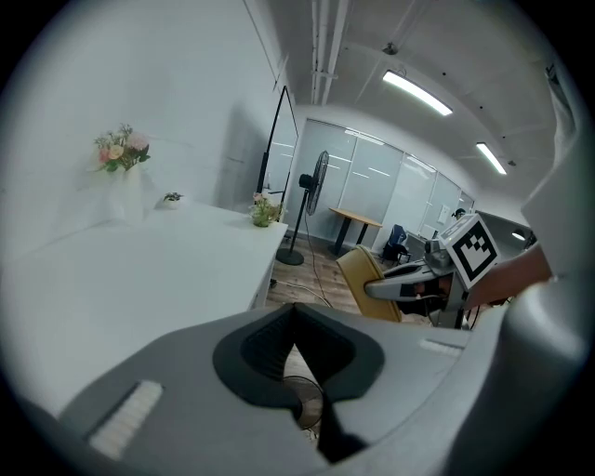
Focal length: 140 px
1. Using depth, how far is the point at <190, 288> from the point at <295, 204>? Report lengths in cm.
285.0cm
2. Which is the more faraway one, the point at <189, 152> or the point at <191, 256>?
the point at <189, 152>
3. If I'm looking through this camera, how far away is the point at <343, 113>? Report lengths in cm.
231.4cm
